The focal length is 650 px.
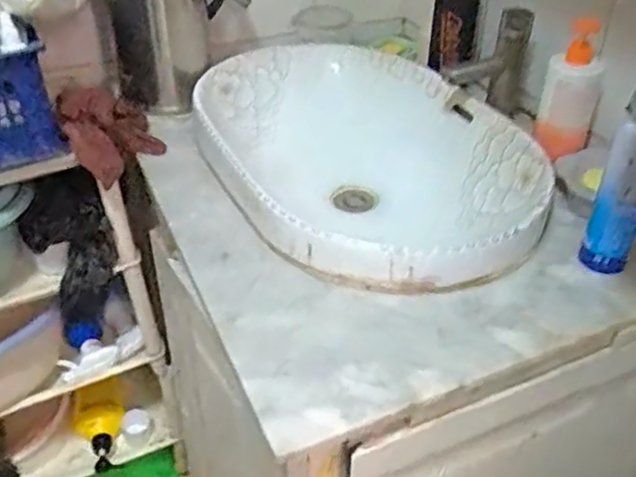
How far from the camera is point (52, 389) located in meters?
1.05

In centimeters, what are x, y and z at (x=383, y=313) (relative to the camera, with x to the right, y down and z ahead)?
(6.8, 7.7, 67.5)

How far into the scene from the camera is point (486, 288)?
714mm

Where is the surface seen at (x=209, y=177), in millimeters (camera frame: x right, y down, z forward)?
(-147, -83, 884)

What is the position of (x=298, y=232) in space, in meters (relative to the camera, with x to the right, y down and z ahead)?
(-0.021, -0.006, 0.715)

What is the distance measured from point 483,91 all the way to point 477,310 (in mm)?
491

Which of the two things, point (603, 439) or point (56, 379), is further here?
point (56, 379)

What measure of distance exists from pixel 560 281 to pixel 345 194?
38.6cm

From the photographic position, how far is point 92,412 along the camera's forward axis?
122.2cm

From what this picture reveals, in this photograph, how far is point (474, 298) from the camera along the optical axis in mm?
699

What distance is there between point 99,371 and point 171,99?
0.46 m

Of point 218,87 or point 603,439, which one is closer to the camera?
point 603,439

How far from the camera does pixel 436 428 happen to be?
24.81 inches

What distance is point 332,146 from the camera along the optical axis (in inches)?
44.82

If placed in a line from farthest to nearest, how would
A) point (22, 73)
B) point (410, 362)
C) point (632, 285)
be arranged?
1. point (22, 73)
2. point (632, 285)
3. point (410, 362)

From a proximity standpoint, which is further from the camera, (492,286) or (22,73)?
(22,73)

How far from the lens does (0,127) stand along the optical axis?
798mm

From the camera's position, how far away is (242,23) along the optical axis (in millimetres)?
1141

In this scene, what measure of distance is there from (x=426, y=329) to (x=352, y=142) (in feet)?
1.75

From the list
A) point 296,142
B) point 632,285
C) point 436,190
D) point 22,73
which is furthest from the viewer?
point 296,142

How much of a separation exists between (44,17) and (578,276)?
0.88 m

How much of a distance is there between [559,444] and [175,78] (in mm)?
760

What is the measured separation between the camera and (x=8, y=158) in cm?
81.0
